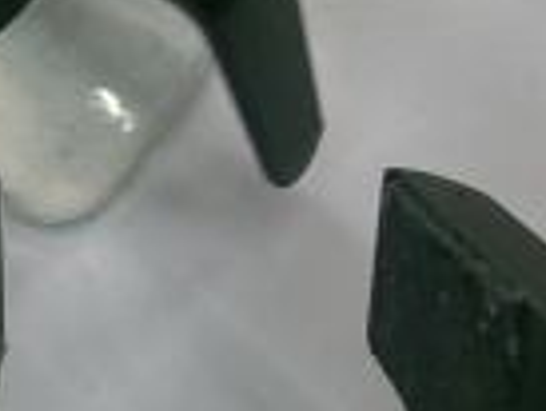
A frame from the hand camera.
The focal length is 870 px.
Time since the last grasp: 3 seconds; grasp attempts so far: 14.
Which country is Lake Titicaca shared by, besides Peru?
Bolivia
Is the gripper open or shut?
Open
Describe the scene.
Dark gripper fingers reach in over a plain, pale surface. A clear, rounded, glass-like object with a bright reflection is partly visible at the upper left. The picture is slightly blurry.
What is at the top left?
A clear, shiny, glass-like object with rounded corners
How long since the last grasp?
It has been 3 seconds since the last grasp.
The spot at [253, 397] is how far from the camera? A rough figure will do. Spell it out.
Sixteen centimetres
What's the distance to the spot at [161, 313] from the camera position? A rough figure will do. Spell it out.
Seventeen centimetres
